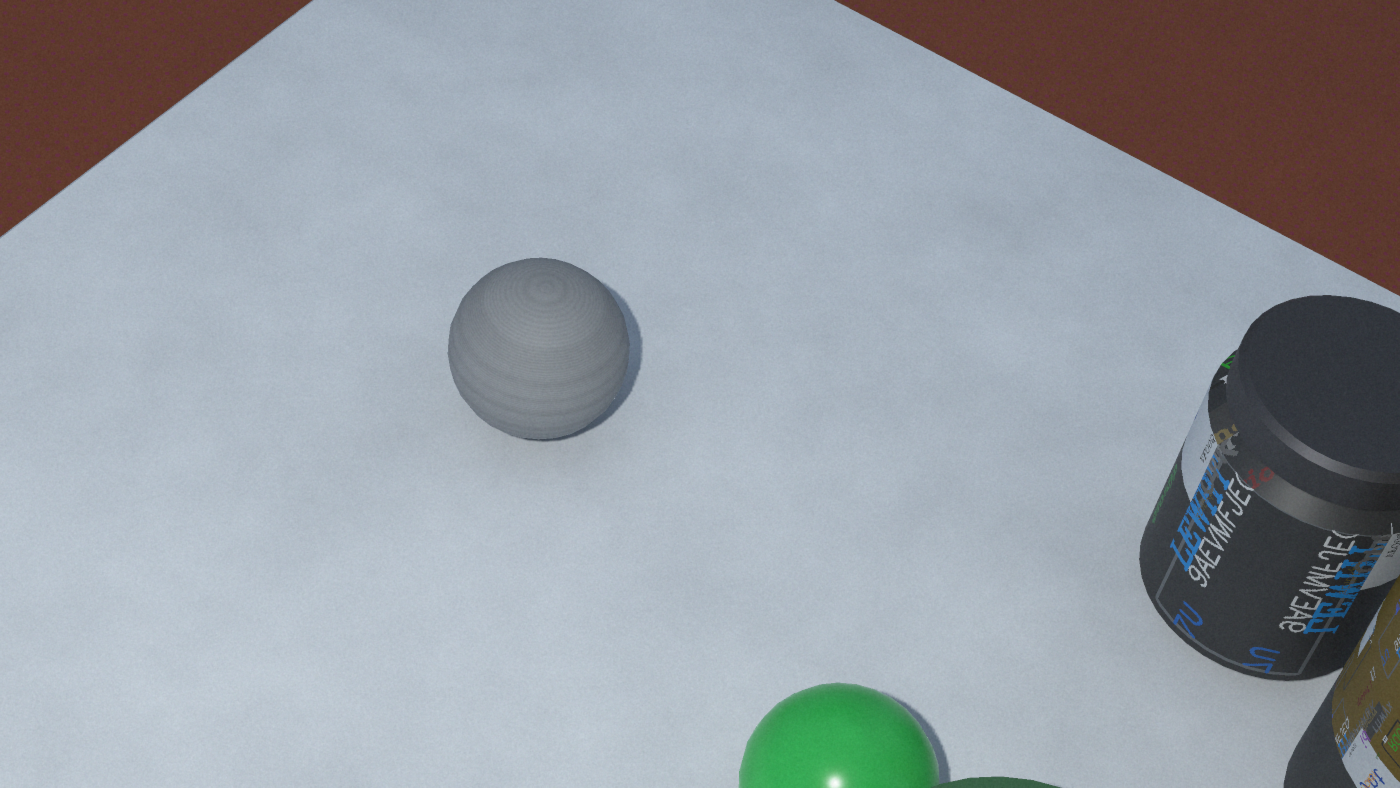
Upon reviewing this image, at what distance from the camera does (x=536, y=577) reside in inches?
25.56

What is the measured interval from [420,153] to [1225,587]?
292mm

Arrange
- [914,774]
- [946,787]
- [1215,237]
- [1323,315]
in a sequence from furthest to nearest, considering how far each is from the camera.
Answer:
[1215,237] > [1323,315] > [914,774] > [946,787]

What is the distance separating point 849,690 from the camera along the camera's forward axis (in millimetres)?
582

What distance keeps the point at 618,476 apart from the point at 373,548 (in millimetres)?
75

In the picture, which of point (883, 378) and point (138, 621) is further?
point (883, 378)

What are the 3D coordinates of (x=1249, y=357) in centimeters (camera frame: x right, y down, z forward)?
(14.3, -1.0, 60.8)

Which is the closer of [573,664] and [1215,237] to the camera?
[573,664]

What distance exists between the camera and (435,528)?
2.151ft

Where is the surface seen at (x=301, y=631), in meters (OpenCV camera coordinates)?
(-0.107, 0.064, 0.628)

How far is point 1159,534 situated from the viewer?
25.79 inches

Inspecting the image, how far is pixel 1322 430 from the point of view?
594 mm

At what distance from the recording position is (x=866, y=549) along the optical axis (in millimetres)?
670

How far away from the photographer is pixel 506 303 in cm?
64.7

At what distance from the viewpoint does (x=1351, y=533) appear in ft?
1.97

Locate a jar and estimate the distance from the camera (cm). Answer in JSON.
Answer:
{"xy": [1286, 494], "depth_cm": 60.2}

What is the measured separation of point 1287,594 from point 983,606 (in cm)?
8.7
